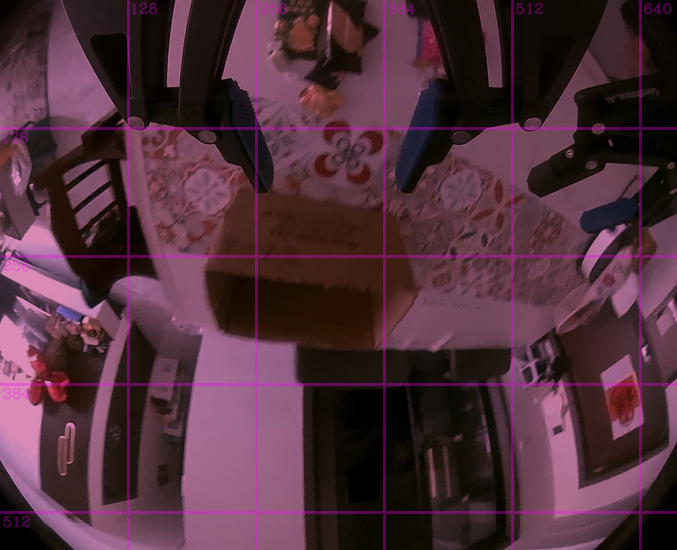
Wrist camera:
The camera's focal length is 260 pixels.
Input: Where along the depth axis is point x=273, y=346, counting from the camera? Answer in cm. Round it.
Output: about 141 cm
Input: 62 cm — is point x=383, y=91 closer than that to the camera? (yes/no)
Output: yes
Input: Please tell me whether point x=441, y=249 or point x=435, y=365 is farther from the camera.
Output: point x=435, y=365
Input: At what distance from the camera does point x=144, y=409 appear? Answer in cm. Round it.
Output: about 214 cm
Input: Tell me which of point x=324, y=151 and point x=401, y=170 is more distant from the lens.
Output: point x=324, y=151
